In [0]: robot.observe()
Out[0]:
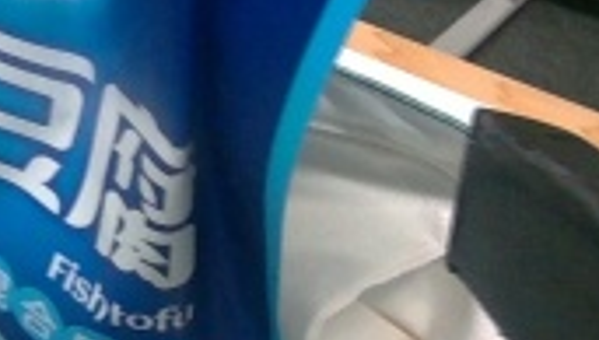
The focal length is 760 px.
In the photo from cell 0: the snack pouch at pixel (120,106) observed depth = 13.9 cm.
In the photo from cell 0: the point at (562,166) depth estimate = 9.0 cm.
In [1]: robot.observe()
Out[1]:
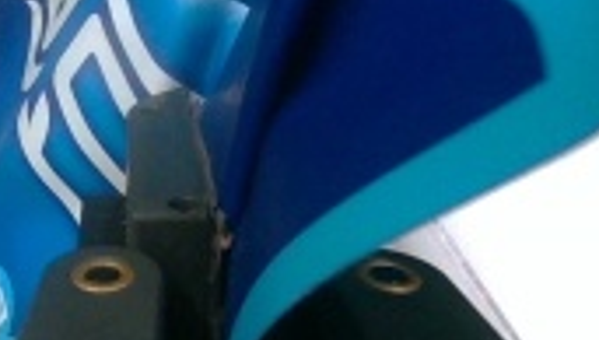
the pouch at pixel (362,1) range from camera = 6.3 cm.
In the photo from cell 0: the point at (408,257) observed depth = 24.2 cm.
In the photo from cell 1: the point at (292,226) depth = 7.0 cm.
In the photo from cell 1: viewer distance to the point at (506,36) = 5.1 cm.
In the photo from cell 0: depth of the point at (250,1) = 10.8 cm.
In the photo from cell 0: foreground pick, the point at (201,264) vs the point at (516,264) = The point at (516,264).
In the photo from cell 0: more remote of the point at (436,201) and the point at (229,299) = The point at (436,201).
